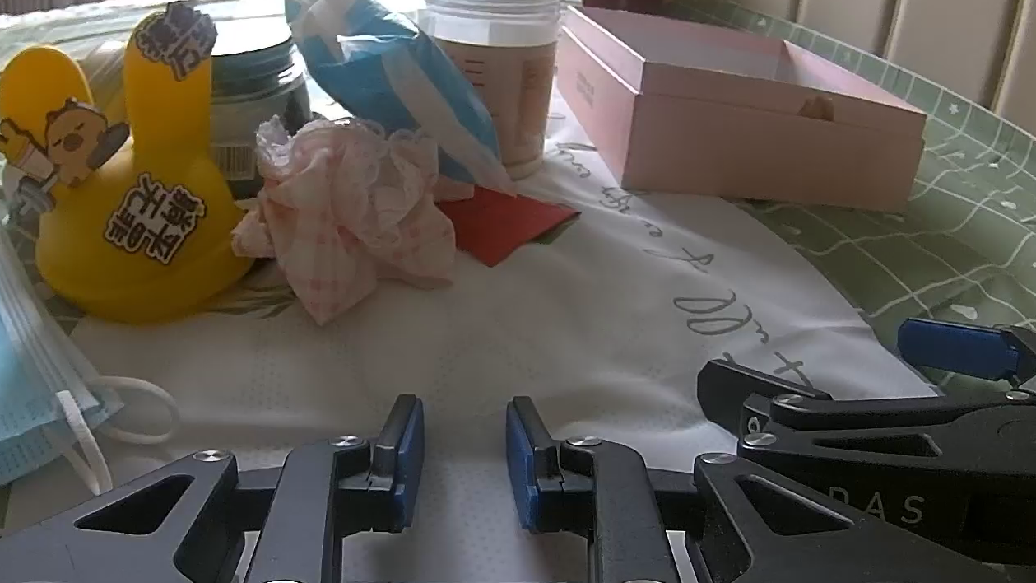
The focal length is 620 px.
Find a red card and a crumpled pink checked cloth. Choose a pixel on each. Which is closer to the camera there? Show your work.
Red card: pixel (508, 220), depth ≈ 25.3 cm
Crumpled pink checked cloth: pixel (353, 212), depth ≈ 19.2 cm
Comparison: 19.2 < 25.3
Closer to the camera: crumpled pink checked cloth
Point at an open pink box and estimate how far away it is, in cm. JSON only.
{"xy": [731, 113], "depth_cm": 28.0}
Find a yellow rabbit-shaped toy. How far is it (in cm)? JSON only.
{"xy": [131, 187], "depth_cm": 17.3}
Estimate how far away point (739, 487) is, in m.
0.082
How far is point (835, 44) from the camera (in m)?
0.693
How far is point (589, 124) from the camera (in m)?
0.360
